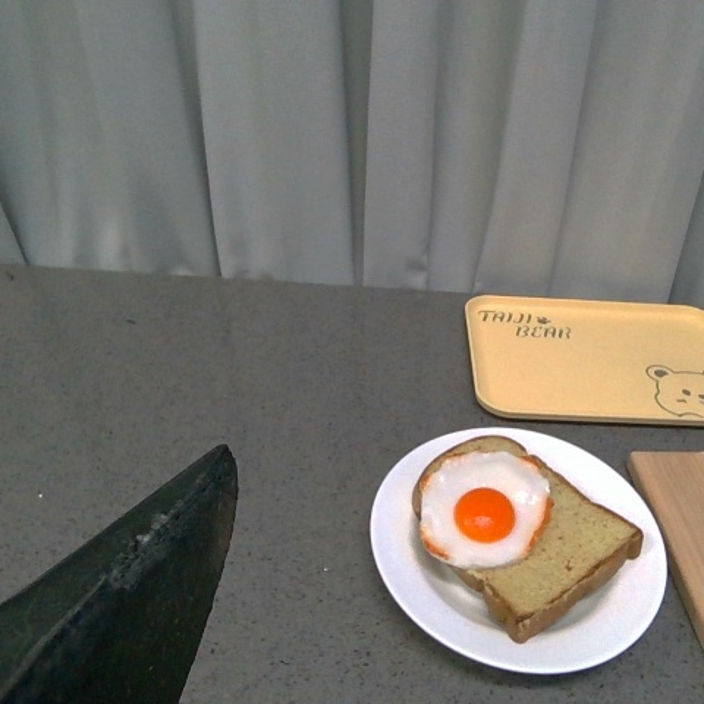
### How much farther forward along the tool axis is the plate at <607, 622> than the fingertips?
15.1 cm

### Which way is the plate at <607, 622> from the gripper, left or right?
Right

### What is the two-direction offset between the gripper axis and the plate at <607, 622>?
Right: 10.5 cm, then down: 24.8 cm

